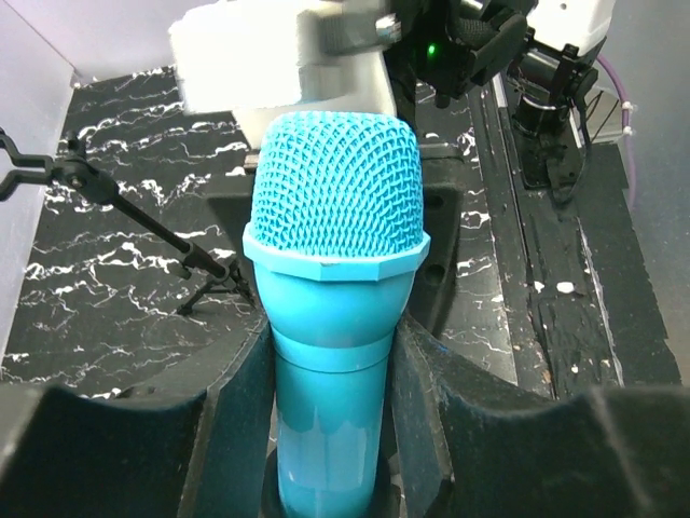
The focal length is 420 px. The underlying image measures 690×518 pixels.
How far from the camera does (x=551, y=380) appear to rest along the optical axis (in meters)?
0.452

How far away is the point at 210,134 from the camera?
677mm

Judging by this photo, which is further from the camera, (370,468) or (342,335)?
(370,468)

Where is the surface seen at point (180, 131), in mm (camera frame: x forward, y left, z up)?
(695, 259, 217)

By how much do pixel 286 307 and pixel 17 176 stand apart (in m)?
0.263

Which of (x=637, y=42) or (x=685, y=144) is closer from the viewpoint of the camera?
(x=685, y=144)

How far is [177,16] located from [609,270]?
2.462ft

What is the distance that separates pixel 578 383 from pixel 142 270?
57.6cm

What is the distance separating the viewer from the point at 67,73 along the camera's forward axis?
794 millimetres

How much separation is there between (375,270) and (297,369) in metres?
0.038

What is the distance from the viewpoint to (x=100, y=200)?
307 millimetres

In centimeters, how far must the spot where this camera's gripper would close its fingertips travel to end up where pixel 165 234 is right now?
28.1

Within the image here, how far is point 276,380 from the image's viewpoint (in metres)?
0.124

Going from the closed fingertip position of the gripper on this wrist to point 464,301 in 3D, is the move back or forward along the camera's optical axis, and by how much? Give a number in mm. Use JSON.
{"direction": "forward", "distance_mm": 346}

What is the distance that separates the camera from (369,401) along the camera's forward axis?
119mm

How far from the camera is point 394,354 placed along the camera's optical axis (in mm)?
117

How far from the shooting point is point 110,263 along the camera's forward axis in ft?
2.067

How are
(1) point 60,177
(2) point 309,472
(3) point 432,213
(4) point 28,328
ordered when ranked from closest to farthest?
(2) point 309,472 < (3) point 432,213 < (1) point 60,177 < (4) point 28,328

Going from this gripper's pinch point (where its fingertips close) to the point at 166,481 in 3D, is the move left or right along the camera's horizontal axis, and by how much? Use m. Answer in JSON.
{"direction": "left", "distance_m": 0.021}

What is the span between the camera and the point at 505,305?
1.592 feet

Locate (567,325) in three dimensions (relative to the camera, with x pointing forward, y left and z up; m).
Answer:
(0.464, -0.255, -0.069)

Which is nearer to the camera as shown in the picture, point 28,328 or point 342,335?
point 342,335

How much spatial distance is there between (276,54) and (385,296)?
0.068m

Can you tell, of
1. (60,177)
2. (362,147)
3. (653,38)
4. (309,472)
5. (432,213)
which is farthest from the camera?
(653,38)

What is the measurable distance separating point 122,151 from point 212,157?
178mm

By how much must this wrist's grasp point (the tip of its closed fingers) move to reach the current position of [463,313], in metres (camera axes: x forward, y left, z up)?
(0.342, -0.148, -0.041)

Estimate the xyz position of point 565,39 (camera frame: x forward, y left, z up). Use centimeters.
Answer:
(40.4, -22.1, 21.6)
